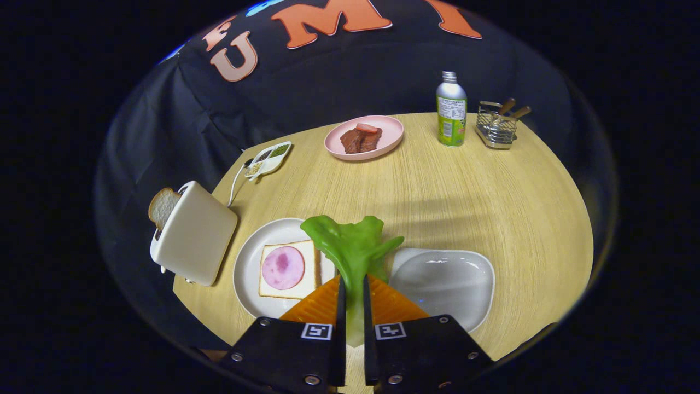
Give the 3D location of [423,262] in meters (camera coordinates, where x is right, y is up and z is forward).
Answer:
(0.089, -0.087, 0.211)

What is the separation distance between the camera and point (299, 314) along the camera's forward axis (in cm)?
8.1

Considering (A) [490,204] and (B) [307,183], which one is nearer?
(A) [490,204]

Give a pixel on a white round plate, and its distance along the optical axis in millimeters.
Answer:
(246, 273), 259 millimeters

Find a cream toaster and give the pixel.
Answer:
(192,234)

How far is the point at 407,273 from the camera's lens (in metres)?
0.207

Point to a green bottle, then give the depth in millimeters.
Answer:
(451, 109), 260 millimeters

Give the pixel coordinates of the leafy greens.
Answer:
(350,243)

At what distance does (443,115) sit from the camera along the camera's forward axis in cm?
28.8

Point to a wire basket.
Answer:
(496, 127)

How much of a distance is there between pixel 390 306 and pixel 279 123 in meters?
0.937

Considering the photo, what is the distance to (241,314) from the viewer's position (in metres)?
0.222

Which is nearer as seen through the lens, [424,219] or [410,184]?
[424,219]

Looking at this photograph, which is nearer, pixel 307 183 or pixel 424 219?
pixel 424 219

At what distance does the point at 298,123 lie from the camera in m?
0.730

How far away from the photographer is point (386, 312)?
85mm

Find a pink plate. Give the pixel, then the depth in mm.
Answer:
[388, 137], 428 mm

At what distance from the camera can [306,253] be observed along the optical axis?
0.250m

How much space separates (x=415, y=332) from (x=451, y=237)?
20.7 cm

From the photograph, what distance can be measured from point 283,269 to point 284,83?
0.756 m

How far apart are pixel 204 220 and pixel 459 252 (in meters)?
0.456

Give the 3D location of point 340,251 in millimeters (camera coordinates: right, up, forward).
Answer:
(-13, -49, 155)

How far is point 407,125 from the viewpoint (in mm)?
455
